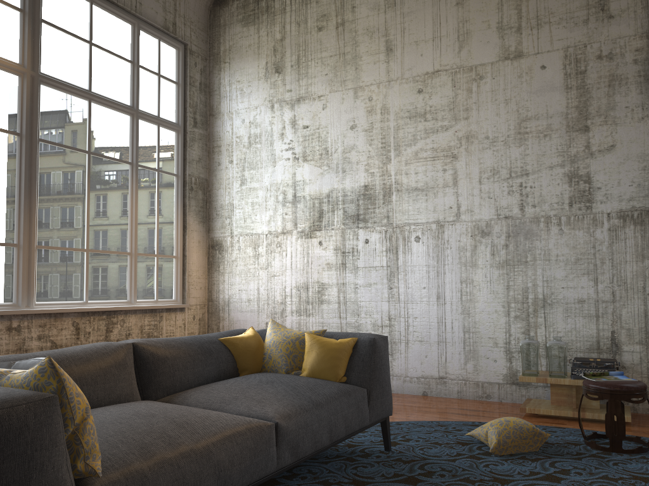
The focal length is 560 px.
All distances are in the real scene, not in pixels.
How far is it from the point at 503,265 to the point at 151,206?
4.08 m

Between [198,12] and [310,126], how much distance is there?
2333mm

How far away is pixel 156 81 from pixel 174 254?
2.11m

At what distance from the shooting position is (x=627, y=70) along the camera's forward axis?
5276mm

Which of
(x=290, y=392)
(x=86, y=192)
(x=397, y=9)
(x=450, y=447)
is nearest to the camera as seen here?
(x=290, y=392)

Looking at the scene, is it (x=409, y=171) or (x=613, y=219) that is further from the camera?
(x=409, y=171)

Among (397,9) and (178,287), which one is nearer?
(397,9)

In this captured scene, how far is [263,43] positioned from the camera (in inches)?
284

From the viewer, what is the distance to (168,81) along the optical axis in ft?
23.1

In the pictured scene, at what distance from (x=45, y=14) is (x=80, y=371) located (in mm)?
4339

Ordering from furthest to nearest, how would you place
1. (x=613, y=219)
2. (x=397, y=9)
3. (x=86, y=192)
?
(x=397, y=9)
(x=86, y=192)
(x=613, y=219)

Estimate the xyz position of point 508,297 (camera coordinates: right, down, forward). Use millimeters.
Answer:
(1861, 365, 5680)

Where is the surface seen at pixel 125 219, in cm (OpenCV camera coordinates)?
(-225, -47, 635)

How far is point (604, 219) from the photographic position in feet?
17.4

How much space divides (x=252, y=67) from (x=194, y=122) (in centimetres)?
104

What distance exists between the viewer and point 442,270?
6.01 metres

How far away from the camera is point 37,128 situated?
5.37 metres

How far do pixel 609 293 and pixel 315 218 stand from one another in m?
3.26

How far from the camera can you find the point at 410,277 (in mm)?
6172

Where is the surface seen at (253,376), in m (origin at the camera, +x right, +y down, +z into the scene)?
(-0.43, 0.71, 3.45)

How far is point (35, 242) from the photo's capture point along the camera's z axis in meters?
5.31

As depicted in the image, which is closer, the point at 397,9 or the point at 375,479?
the point at 375,479

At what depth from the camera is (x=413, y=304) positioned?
614 cm
